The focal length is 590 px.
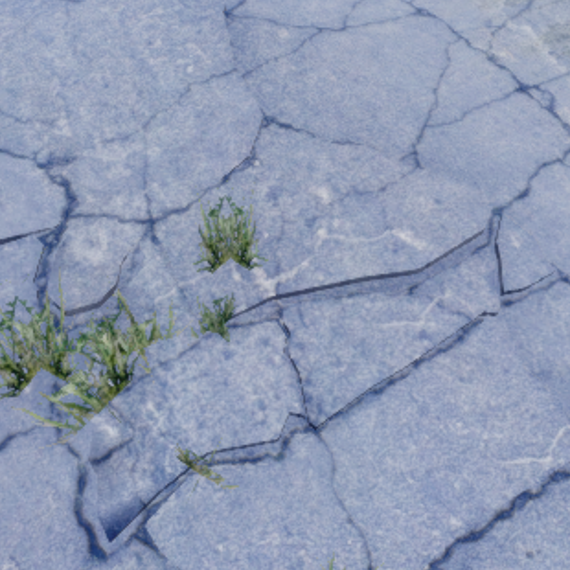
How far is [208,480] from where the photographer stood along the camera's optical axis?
2.27 m

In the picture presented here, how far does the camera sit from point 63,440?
2298 mm

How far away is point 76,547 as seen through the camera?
7.00 feet

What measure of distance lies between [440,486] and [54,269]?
187 centimetres

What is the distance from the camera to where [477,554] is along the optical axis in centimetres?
229

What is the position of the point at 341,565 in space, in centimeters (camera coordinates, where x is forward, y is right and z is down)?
(219, 18, 98)

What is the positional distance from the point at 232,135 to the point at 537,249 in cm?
162

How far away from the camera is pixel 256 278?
2.74 metres

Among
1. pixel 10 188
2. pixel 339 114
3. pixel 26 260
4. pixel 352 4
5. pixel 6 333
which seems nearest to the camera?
pixel 6 333

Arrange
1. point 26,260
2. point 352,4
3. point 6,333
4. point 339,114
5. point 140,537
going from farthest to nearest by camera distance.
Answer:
point 352,4 → point 339,114 → point 26,260 → point 6,333 → point 140,537

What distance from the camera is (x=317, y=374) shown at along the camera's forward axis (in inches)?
99.4

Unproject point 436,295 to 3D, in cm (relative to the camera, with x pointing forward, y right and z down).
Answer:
(276, 66, 3)

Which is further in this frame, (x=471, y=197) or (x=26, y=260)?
(x=471, y=197)

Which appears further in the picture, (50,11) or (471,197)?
(50,11)

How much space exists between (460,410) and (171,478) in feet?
3.87

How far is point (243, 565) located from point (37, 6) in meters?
3.53

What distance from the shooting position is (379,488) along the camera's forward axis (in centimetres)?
233

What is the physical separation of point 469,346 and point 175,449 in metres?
1.31

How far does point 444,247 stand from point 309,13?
1939mm

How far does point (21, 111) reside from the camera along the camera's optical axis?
3.15 metres

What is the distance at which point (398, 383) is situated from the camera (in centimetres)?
258

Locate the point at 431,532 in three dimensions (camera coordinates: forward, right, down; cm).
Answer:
(227, 51, 89)

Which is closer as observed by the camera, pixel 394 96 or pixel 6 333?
pixel 6 333
